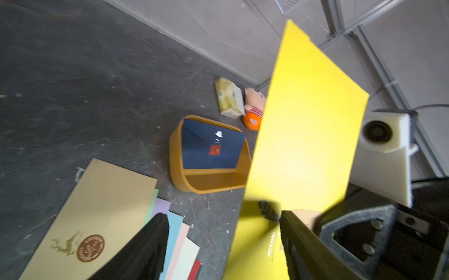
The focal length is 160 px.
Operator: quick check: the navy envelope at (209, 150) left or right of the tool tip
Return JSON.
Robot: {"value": "left"}
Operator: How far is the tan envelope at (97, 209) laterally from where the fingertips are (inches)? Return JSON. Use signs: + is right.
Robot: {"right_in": -8}
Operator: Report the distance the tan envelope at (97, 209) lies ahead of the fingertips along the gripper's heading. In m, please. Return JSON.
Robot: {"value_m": 0.10}
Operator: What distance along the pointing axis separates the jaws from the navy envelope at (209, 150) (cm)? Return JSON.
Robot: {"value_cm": 27}
